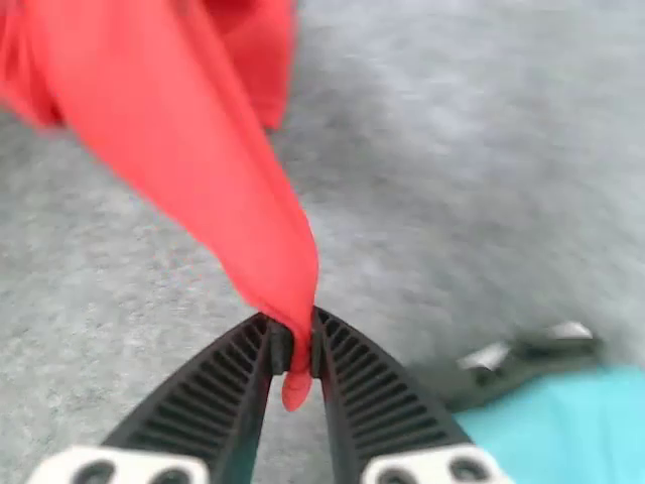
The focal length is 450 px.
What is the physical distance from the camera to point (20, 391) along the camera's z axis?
0.25 m

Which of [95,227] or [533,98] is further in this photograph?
[533,98]

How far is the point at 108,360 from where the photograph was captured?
254mm

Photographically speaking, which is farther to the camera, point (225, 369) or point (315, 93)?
point (315, 93)

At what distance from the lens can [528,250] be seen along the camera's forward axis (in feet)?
0.96

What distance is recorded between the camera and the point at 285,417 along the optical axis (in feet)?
0.91

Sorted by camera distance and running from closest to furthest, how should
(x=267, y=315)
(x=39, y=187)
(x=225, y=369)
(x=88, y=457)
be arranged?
(x=88, y=457), (x=225, y=369), (x=267, y=315), (x=39, y=187)

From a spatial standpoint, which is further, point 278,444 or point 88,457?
point 278,444

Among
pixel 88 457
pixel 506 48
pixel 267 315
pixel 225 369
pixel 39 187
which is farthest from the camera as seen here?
pixel 506 48

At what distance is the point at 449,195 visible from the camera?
27.8cm

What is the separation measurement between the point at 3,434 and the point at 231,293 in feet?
0.48

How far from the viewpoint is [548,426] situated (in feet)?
0.82

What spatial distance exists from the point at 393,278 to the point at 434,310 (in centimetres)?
3.5

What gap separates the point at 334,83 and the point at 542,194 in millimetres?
148

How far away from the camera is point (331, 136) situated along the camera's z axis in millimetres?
260

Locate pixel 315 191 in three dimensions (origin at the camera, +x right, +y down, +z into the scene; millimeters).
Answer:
(-9, -30, 263)

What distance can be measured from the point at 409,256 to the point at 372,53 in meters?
0.12

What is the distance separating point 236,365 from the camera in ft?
0.34

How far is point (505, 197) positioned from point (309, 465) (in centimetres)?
20.6

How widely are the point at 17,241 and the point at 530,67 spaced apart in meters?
0.30

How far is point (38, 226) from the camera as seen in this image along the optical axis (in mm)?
239

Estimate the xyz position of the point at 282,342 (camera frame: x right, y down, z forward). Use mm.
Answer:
(-14, 27, 125)

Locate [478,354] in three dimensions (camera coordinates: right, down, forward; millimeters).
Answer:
(94, 72, 294)
